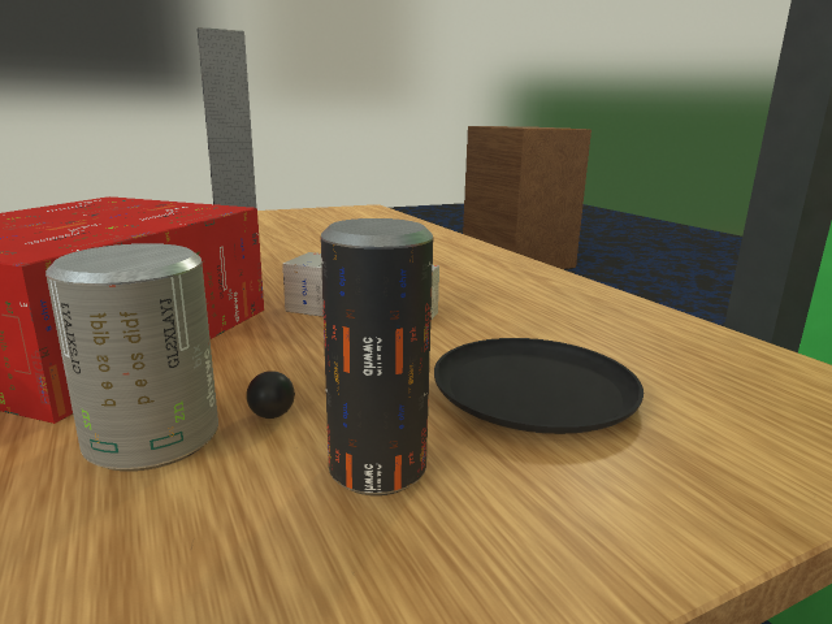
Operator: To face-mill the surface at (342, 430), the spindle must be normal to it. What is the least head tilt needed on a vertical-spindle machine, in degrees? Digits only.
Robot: 90
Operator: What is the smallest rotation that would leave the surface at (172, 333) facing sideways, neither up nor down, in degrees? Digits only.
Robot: 0
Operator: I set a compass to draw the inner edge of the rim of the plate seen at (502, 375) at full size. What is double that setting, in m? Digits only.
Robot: 0.138
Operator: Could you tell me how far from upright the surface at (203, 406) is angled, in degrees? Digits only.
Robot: 0
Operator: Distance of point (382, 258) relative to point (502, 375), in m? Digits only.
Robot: 0.206
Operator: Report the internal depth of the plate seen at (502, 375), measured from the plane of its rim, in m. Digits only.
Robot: 0.010
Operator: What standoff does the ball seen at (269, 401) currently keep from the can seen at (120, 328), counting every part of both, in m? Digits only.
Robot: 0.018
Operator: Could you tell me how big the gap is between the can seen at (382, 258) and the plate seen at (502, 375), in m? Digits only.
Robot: 0.046
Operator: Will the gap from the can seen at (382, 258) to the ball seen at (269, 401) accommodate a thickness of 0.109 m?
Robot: No
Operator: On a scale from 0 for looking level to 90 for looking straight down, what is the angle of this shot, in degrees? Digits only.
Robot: 19
